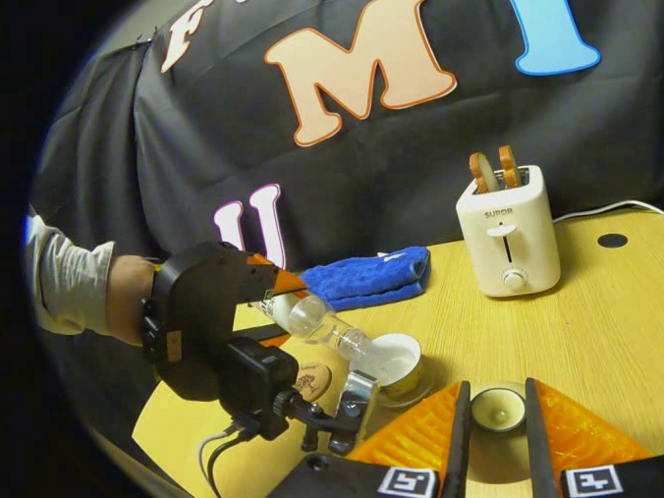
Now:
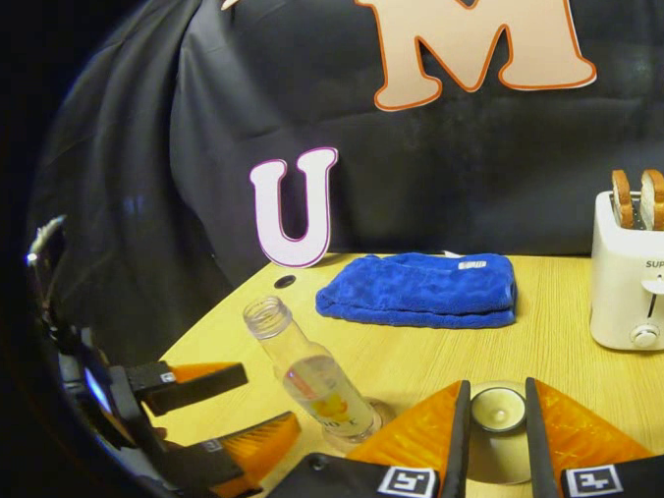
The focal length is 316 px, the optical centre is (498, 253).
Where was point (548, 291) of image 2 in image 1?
[455, 265]
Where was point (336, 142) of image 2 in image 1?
[276, 179]
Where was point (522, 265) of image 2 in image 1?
[437, 251]
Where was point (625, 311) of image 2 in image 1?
[489, 261]
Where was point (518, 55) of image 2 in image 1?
[392, 81]
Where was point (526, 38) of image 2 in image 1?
[396, 66]
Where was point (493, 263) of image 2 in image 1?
[410, 252]
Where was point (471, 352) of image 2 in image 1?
[389, 320]
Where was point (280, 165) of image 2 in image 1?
[237, 206]
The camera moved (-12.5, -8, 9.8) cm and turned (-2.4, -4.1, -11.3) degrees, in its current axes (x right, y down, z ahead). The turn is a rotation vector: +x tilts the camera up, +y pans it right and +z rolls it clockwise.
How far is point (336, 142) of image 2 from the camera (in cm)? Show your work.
Match in image 1: (276, 179)
Lens distortion: too large to triangulate
Depth by eye ≈ 57.6 cm
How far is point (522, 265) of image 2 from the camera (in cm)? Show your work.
Match in image 1: (437, 251)
Lens distortion: small
With the camera's turn undone = (437, 251) rotated by (2.4, 4.1, 11.3) degrees = (463, 228)
Parallax in x = 463 - 522 = -59 px
Pixels from centre = 463 - 498 = -35 px
Depth = (focal length × move right - pixels from centre × move ahead) / parallax = (316 × (-12.5) - (-35) × 9.8) / (-59) = (-3950 - (-343)) / (-59) = -3607 / (-59) = 61.1 cm
